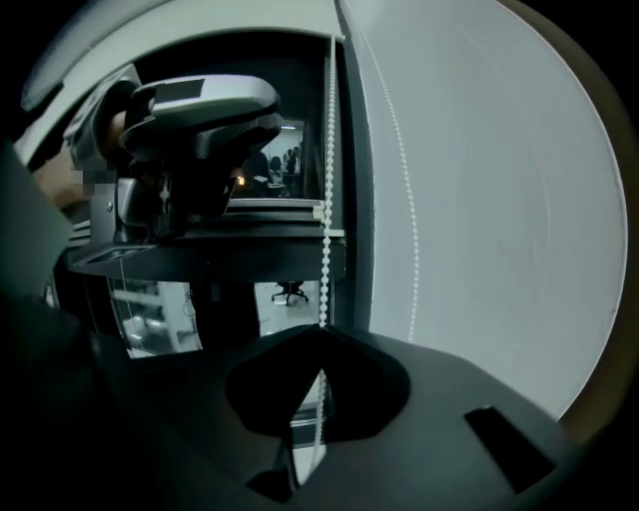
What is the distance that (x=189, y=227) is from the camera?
193 millimetres

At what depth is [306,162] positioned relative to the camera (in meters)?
0.233

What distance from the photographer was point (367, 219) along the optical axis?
217 mm

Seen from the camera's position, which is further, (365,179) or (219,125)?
(365,179)

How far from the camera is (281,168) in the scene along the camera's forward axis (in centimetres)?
22.8

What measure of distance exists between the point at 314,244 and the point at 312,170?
0.412 feet

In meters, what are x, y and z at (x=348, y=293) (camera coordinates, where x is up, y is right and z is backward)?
(-0.072, 0.049, -0.252)

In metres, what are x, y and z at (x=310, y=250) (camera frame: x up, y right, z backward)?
(0.004, -0.017, -0.247)

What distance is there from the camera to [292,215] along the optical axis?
227mm

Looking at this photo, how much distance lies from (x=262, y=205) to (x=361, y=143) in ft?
0.617

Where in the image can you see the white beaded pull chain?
[326,199]

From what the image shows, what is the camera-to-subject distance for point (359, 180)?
0.212m

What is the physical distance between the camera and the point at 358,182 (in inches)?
8.33

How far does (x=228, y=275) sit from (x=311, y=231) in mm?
154

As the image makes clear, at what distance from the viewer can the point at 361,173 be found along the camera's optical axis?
0.211 m

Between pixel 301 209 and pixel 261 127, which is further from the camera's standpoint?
pixel 301 209

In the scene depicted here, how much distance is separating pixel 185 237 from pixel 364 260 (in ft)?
0.926
